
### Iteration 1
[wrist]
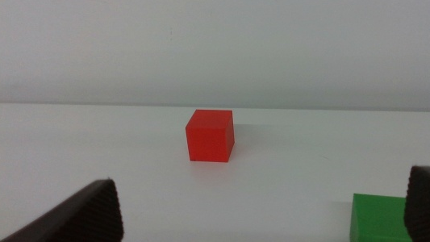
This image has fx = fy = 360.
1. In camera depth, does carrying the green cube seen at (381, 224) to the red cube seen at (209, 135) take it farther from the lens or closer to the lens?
farther
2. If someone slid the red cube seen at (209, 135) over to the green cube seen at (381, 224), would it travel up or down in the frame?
down
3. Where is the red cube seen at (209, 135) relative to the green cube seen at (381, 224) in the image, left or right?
left

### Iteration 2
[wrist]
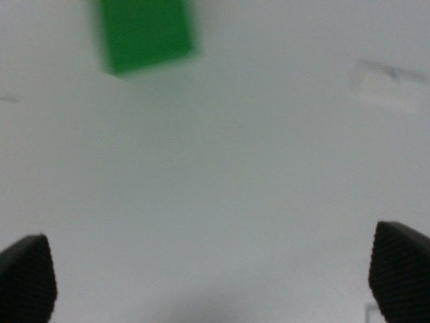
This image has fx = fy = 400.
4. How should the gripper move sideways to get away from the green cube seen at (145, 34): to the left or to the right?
right
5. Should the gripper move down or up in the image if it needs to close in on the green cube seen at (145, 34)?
up
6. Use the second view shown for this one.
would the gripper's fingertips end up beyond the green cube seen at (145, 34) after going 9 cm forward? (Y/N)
N
